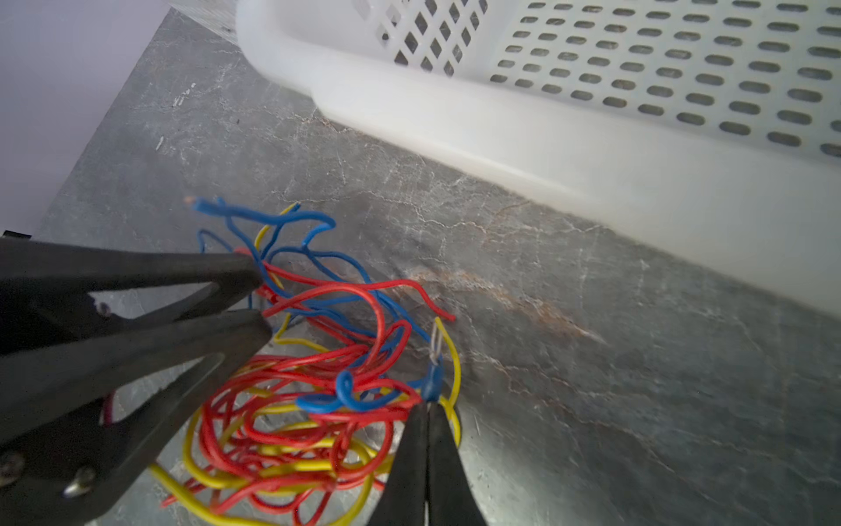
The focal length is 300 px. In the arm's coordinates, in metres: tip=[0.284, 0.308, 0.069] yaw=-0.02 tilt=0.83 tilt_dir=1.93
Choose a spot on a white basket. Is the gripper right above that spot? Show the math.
White basket: at (655, 86)
Going straight down, the gripper lands at: (464, 394)
Offset right in the image ~ 0.100 m
Offset up in the image ~ 0.131 m
Image right, in the arm's axes = (cos(yaw), sin(yaw)) = (cos(-0.02), sin(-0.02)) = (1.000, -0.020)
Image up, in the arm's axes = (-sin(yaw), cos(yaw)) = (0.020, 1.000)
Move = offset right * image right + offset up * image up = 0.100 * (1.000, -0.020) + 0.131 * (0.020, 1.000) = (0.103, 0.129) m
New position = tip + move = (0.284, 0.308) + (0.103, 0.129) = (0.387, 0.437) m
Length of the move = sqrt(0.103**2 + 0.129**2) = 0.165 m
Lined up (within 0.02 m)? 0.165 >= 0.02, so no
